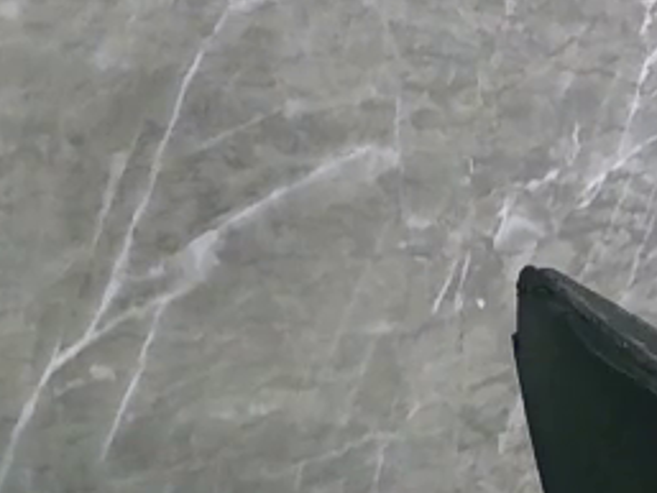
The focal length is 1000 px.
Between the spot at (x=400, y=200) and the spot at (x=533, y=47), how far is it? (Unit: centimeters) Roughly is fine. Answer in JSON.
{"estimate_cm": 10}

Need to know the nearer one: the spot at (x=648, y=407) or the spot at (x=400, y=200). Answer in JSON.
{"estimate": "spot at (x=648, y=407)"}

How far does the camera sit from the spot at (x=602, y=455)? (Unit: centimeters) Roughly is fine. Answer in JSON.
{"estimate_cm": 12}

